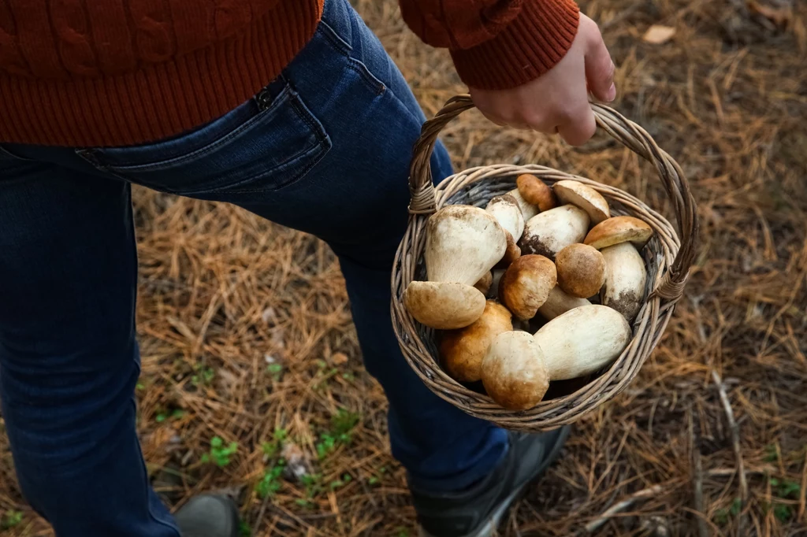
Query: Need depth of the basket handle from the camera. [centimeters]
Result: 77.7 centimeters
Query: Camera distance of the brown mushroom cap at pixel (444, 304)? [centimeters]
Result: 79.6 centimeters
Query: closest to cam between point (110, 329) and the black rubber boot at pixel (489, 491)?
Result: point (110, 329)
